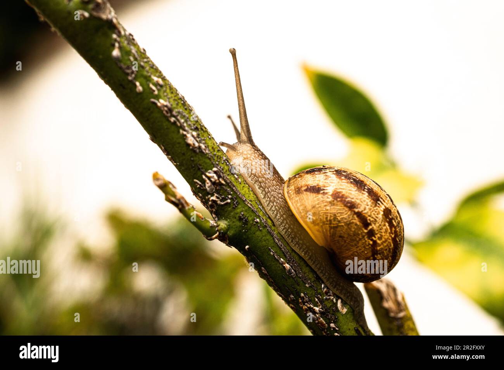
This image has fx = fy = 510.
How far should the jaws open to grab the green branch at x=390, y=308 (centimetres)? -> That'd be about 0.7 centimetres.
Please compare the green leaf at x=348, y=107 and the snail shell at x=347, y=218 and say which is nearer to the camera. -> That would be the snail shell.
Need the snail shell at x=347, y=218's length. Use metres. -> 0.029 metres, roughly.
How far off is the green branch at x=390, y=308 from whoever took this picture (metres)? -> About 0.112 metres from the camera.
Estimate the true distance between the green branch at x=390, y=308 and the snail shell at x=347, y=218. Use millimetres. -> Close to 22 millimetres.
